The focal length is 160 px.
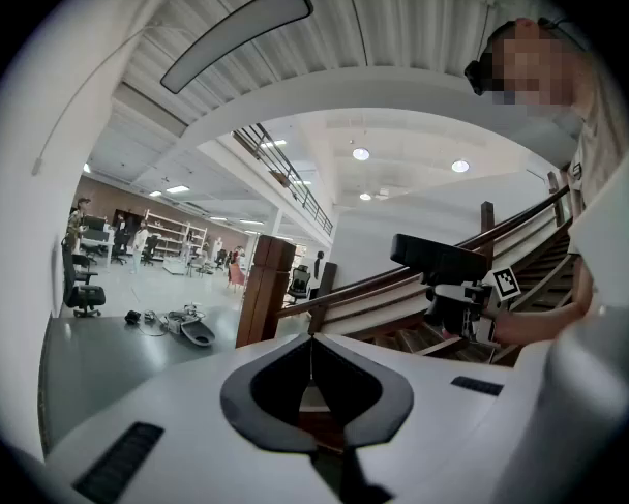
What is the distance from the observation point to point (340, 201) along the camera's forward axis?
782.8 cm

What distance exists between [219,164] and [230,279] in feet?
11.971

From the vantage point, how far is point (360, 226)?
7.025ft

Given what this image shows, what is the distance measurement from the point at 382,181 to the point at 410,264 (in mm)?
7371

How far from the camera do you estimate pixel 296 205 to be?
4.318 metres

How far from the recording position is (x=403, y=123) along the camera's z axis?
3560mm

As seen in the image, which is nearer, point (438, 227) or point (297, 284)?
point (438, 227)

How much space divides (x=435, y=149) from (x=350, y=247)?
16.814 ft

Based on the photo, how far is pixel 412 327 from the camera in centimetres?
161.4

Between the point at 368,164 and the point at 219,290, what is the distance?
22.854 ft

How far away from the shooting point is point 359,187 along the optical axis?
726.8cm

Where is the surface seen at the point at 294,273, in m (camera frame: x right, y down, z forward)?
(-0.535, 0.577, 4.086)

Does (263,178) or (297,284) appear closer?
(263,178)

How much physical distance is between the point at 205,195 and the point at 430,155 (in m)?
7.417

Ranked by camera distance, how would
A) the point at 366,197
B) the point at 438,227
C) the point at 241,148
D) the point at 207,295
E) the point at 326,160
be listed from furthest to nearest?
the point at 366,197, the point at 326,160, the point at 207,295, the point at 241,148, the point at 438,227

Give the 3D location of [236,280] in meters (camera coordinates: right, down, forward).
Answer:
(-2.452, 0.903, 4.543)

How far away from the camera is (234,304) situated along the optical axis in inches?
133.41

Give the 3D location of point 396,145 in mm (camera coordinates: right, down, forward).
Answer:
(2800, -3640, 4429)

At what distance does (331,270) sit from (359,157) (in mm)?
4153

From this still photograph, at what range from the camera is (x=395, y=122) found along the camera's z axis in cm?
363.8

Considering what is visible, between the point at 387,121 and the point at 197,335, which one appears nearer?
the point at 197,335

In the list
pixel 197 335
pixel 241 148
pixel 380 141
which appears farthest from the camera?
pixel 380 141

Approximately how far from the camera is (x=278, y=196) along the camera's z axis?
3.589 m
